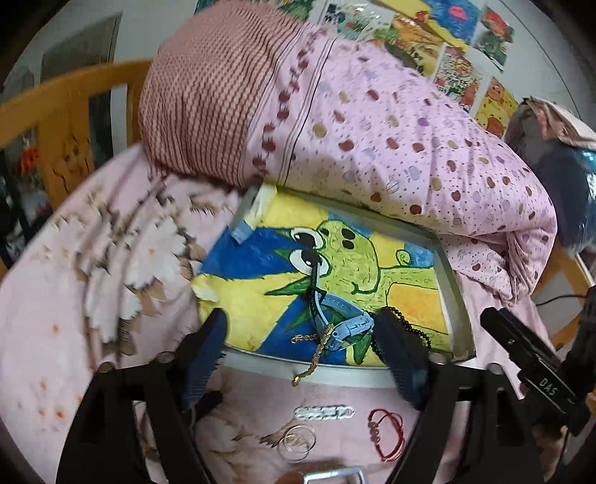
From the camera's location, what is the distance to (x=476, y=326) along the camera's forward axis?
11.73 inches

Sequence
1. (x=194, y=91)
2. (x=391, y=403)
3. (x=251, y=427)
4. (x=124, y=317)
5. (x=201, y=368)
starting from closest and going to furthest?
1. (x=201, y=368)
2. (x=251, y=427)
3. (x=124, y=317)
4. (x=391, y=403)
5. (x=194, y=91)

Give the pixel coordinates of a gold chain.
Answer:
(317,350)

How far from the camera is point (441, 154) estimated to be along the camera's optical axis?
271 millimetres

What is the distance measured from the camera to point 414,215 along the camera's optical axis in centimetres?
30.5

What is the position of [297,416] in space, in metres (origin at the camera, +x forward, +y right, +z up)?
(0.168, -0.002, -0.149)

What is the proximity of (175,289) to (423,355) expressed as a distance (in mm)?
232

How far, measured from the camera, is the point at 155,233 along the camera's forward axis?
0.259 metres

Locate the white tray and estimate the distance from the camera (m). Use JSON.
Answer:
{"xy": [453, 283], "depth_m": 0.311}

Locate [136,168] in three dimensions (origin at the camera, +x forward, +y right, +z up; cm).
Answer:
(30.5, -28.3, 14.5)

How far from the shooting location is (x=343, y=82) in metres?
0.260

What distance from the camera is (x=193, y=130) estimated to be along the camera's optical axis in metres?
0.267

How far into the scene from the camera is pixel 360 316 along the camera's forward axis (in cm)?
21.7

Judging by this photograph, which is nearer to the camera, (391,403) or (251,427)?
(251,427)

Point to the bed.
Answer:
[75,298]

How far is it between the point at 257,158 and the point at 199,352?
0.254 metres

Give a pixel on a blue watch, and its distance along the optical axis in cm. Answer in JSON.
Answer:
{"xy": [346, 328], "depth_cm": 20.2}

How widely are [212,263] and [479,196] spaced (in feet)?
1.239

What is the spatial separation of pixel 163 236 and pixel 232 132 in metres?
0.163

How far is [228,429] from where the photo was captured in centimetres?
14.5
